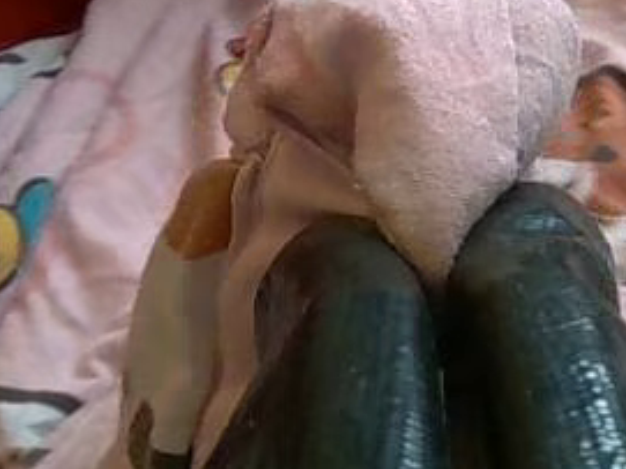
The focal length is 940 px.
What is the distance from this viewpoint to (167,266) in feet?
0.44

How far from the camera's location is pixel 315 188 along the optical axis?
9.3cm

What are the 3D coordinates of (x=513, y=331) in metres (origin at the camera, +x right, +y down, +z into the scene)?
(0.015, 0.007, 0.070)

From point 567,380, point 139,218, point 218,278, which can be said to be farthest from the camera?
point 139,218

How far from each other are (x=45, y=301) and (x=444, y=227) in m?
0.41

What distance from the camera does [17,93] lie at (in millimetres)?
576

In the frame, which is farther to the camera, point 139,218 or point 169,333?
point 139,218

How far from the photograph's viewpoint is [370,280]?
73 mm

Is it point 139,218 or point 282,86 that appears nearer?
point 282,86

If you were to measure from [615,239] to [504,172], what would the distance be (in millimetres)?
362

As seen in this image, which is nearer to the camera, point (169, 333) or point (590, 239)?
point (590, 239)

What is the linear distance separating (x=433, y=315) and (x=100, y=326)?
0.39 m

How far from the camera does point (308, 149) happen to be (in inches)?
3.72

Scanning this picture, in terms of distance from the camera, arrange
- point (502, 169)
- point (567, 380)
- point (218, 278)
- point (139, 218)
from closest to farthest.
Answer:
point (567, 380) → point (502, 169) → point (218, 278) → point (139, 218)

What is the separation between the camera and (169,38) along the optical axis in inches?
25.26

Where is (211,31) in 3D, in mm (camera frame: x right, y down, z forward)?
(-71, -142, 647)

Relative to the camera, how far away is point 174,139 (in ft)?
1.84

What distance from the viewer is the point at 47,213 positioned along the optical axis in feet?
1.63

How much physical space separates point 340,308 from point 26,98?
1.749 ft

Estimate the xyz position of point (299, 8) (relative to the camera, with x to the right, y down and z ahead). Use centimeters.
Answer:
(-0.1, -2.3, 9.5)

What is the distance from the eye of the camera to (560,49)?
9.3cm
